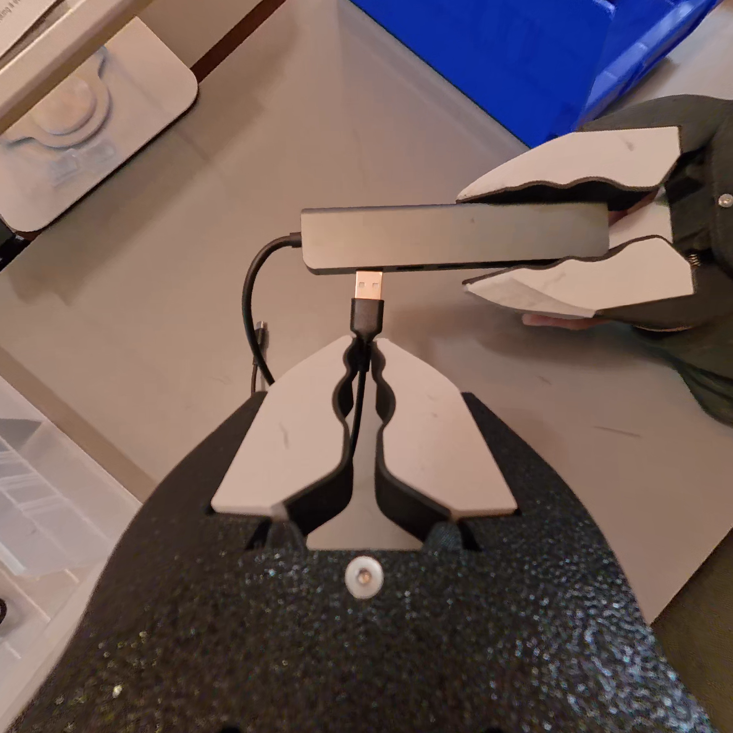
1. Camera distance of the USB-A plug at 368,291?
Roughly 13.8 cm.
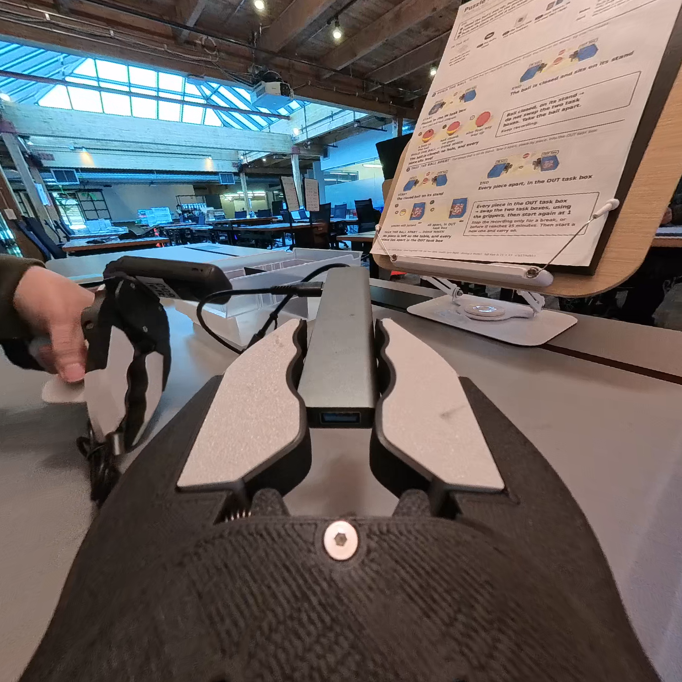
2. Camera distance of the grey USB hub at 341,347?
Roughly 11.6 cm.
